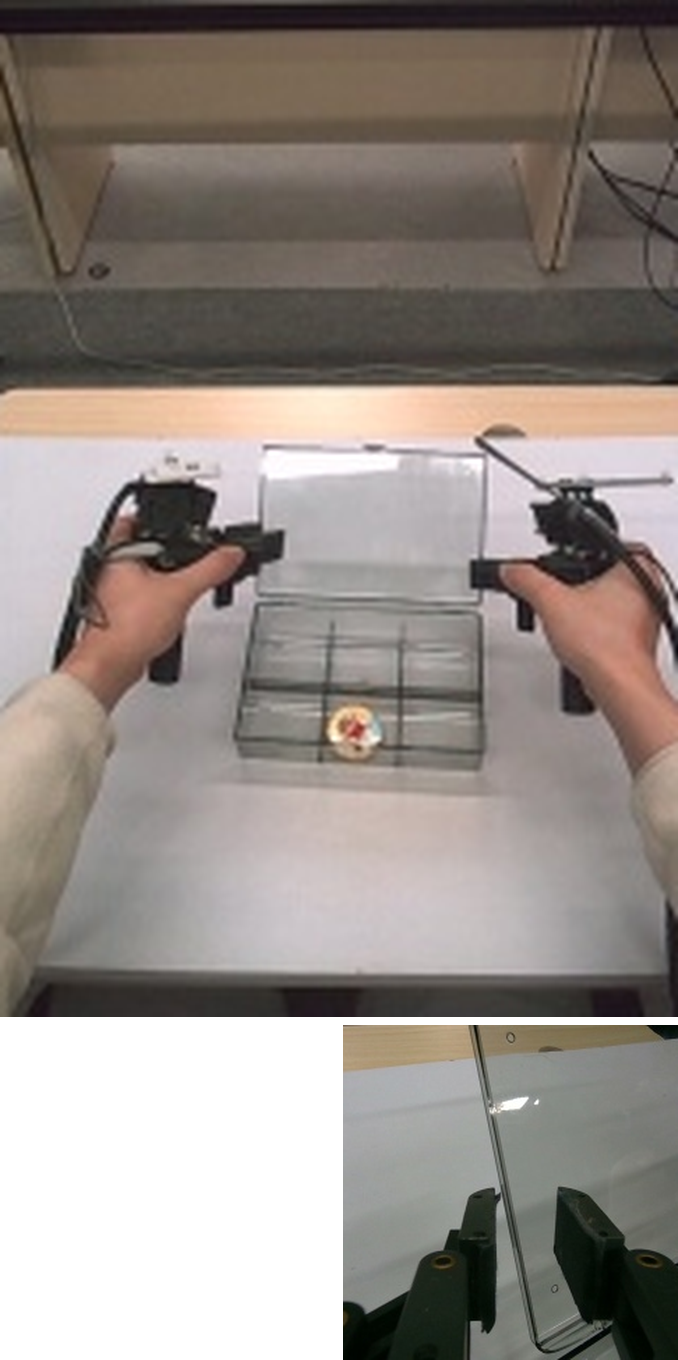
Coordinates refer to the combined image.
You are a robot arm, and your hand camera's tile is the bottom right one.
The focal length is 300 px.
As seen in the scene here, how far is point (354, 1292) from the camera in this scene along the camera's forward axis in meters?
0.143

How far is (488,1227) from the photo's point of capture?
8.3 cm

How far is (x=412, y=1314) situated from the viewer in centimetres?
5.5

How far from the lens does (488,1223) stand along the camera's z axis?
8.6 centimetres

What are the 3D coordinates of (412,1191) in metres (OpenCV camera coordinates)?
(-0.060, 0.000, 0.184)

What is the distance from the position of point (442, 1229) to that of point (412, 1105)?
10.6 cm

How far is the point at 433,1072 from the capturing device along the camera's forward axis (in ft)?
0.836

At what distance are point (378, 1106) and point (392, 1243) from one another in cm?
10.9

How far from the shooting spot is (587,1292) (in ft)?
0.272

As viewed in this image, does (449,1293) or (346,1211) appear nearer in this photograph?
(449,1293)

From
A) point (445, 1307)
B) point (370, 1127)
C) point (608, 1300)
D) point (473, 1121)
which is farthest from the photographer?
point (473, 1121)

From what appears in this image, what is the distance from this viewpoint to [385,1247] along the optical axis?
160 millimetres

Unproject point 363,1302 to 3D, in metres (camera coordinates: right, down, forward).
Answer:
(-0.070, 0.052, 0.142)

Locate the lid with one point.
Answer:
[641, 1151]

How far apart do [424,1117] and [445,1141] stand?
0.086 feet

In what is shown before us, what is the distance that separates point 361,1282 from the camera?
147mm

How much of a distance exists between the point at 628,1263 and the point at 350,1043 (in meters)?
0.312

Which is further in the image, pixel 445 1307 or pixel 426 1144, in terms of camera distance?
pixel 426 1144
